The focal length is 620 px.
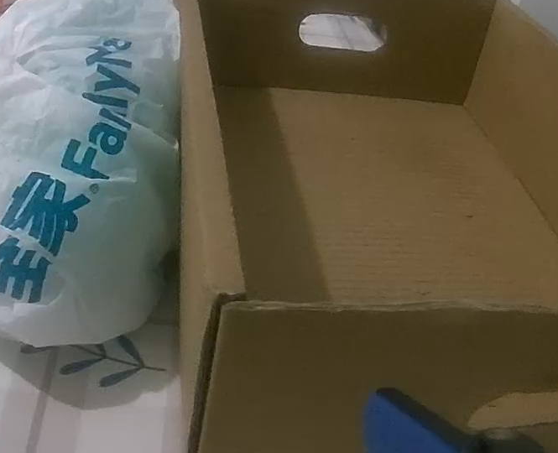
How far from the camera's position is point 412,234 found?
37.7 cm

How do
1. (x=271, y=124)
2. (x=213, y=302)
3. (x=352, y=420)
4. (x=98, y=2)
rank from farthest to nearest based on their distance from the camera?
1. (x=271, y=124)
2. (x=98, y=2)
3. (x=352, y=420)
4. (x=213, y=302)

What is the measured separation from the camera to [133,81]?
25.2 cm

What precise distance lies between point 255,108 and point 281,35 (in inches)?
2.75

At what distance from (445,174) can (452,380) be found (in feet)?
0.923

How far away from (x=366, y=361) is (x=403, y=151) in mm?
311

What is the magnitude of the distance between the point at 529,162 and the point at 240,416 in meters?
0.343

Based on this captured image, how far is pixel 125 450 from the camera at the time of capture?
8.92 inches

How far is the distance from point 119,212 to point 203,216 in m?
0.073

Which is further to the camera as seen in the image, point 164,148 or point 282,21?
point 282,21

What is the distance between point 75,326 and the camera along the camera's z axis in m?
0.228

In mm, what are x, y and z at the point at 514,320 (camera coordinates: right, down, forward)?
(69, 26, 169)

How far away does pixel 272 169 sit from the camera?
0.413 metres

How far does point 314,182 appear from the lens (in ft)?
1.336

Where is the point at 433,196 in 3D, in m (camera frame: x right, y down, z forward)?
(0.105, -0.020, 0.414)

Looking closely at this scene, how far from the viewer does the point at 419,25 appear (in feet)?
1.655

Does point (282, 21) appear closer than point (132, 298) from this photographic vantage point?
No

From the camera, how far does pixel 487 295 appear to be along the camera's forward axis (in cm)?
34.2

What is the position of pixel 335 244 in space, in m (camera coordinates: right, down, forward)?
(0.032, 0.010, 0.359)

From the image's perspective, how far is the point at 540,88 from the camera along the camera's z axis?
16.92 inches

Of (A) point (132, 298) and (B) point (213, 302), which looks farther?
(A) point (132, 298)

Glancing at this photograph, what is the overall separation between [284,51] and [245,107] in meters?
0.064

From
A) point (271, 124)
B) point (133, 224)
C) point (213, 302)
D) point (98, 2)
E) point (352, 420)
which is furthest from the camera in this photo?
point (271, 124)
